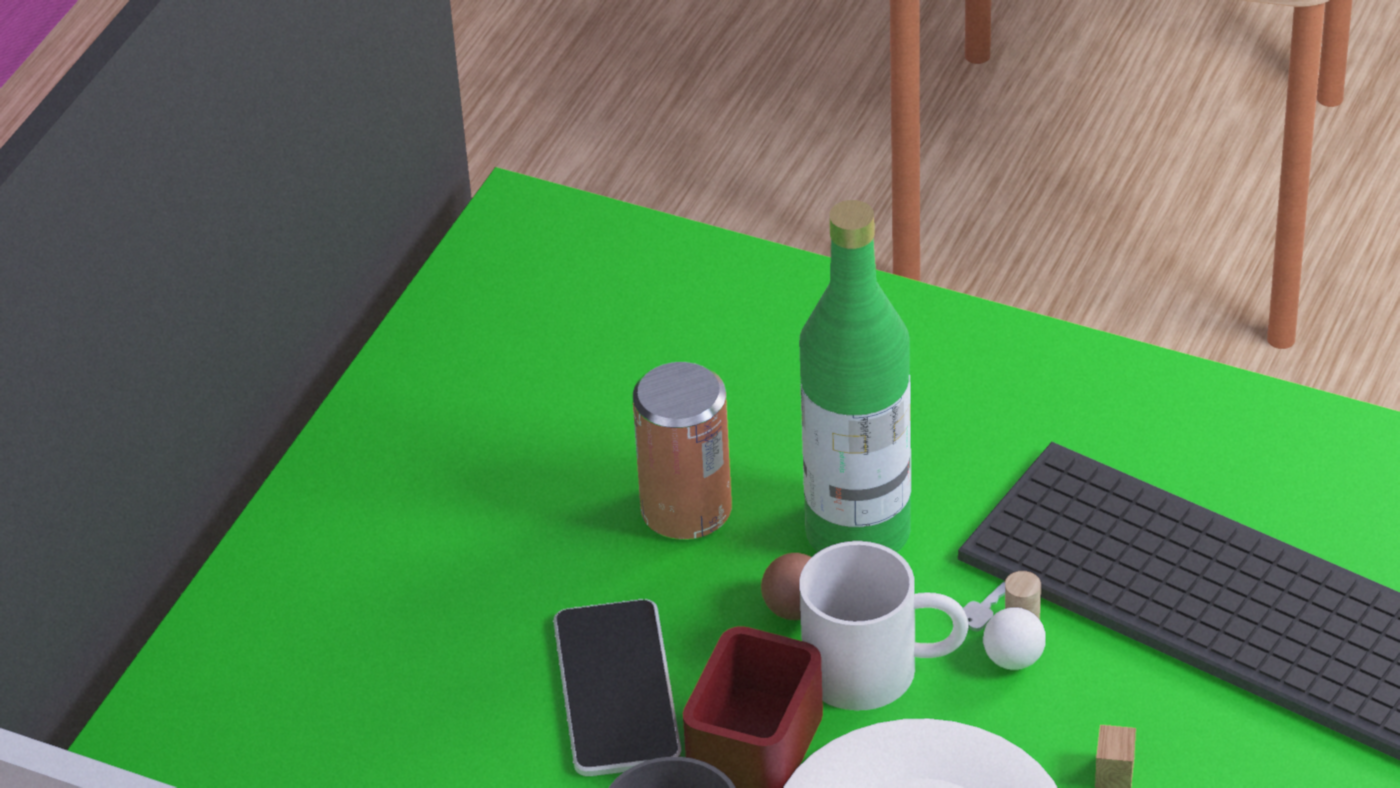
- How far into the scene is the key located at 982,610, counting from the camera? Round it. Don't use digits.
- Two hundred seventy-seven centimetres.
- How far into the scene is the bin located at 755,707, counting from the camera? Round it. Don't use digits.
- Two hundred seventy-two centimetres.
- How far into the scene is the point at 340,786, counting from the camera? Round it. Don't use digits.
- Two hundred sixty-eight centimetres.
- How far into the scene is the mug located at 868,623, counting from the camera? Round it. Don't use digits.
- Two hundred sixty-five centimetres.
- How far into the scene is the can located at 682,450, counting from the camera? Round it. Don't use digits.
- Two hundred seventy-seven centimetres.
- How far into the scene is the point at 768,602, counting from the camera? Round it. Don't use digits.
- Two hundred seventy-six centimetres.
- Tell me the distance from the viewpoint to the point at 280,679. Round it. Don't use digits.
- Two hundred seventy-six centimetres.
